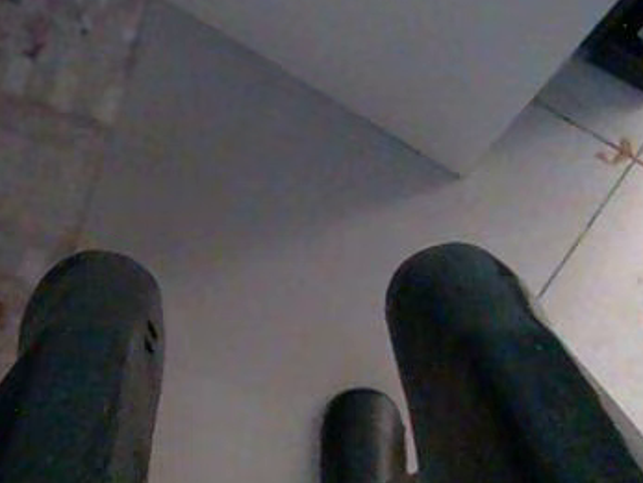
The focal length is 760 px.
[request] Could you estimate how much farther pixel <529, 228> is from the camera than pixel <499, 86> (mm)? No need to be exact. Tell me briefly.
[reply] Around 228mm deeper.
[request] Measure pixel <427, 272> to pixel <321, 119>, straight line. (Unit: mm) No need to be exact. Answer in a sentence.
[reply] They're about 557mm apart.
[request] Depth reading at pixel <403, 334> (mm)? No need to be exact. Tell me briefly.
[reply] Approximately 104mm.
